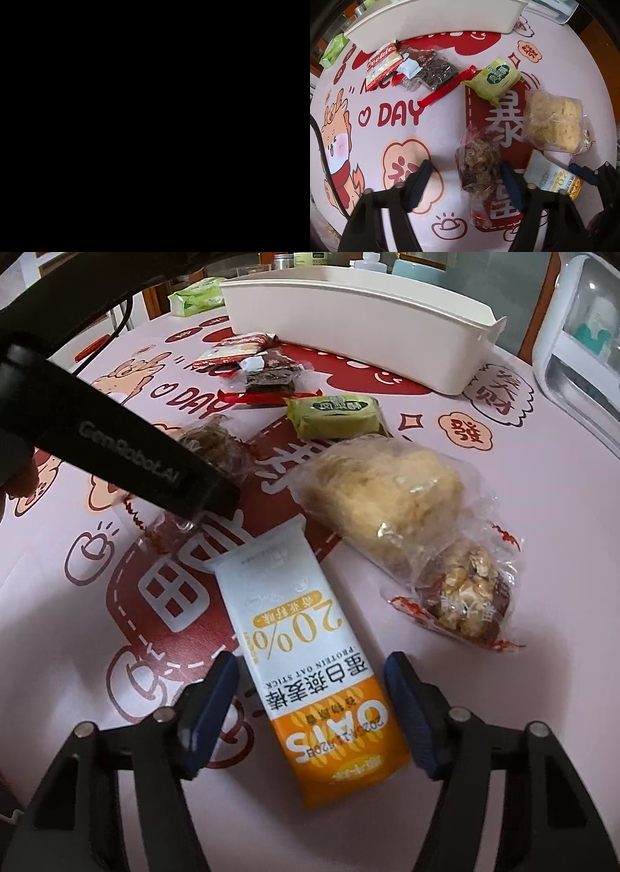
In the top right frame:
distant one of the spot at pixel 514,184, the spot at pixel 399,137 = The spot at pixel 399,137.
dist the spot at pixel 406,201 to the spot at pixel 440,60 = 149 millimetres.
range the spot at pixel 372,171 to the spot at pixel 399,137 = 65 millimetres.
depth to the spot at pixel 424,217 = 113 millimetres.
